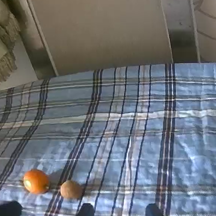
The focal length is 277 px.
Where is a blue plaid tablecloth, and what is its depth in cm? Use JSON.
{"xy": [132, 145], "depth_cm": 37.0}
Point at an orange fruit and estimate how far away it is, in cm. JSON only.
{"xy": [35, 181], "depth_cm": 33.0}
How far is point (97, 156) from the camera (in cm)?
37.1
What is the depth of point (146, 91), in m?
0.451
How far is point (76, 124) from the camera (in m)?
0.441
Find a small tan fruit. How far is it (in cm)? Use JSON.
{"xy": [70, 190], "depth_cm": 31.3}
